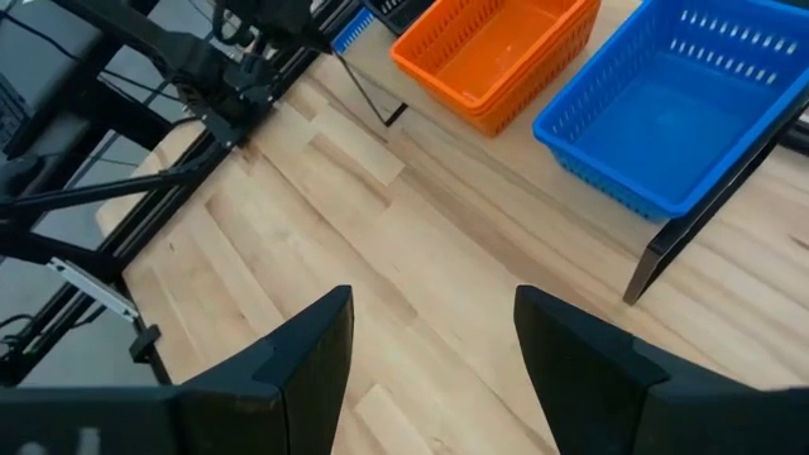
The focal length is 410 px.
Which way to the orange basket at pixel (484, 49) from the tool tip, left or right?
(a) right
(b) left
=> a
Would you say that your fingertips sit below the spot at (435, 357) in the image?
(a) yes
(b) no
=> b
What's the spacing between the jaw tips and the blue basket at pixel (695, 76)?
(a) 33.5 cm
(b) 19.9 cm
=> a
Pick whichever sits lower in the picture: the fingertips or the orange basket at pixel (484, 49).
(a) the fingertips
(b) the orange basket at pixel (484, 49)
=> a
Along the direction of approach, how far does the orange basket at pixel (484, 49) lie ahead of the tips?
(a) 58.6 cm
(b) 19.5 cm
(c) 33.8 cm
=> c
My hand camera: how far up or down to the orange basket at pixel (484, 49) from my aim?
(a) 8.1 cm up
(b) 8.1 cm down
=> a
